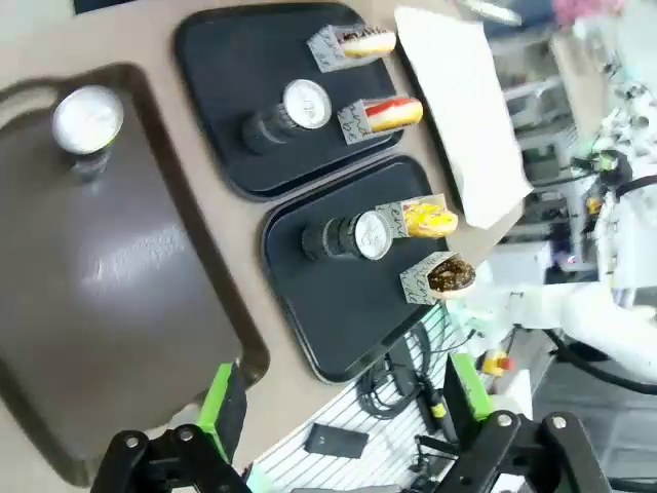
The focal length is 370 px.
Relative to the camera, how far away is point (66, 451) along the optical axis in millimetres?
279

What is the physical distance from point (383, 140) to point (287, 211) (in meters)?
0.22

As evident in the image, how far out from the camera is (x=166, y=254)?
0.37m

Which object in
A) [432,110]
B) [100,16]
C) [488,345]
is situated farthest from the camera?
[488,345]

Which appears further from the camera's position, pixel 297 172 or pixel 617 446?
pixel 617 446

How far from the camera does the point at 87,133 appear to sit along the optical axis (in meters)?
0.22

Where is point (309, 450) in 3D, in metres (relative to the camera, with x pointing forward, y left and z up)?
(0.655, 0.037, -0.386)

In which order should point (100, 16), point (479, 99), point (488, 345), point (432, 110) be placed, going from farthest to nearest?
1. point (488, 345)
2. point (479, 99)
3. point (432, 110)
4. point (100, 16)

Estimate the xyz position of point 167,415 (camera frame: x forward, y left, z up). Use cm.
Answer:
(35.7, 17.7, -18.0)

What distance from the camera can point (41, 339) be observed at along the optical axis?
0.28 m

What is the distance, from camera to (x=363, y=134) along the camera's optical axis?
49.5 centimetres

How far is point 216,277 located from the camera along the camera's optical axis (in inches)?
15.73

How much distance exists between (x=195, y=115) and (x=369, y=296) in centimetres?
34.7

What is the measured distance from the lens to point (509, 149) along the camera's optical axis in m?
0.79

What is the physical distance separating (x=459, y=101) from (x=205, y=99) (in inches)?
18.98

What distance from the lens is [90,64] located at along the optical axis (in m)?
0.31

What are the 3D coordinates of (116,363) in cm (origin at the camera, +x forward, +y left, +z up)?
(32.8, 21.8, -11.4)

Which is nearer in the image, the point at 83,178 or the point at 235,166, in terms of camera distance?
the point at 83,178

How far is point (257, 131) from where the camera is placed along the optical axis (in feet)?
1.30

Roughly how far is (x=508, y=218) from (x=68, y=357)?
3.045 feet

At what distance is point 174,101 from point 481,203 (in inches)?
23.18

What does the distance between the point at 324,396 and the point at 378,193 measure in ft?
1.02

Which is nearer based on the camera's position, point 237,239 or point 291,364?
point 237,239
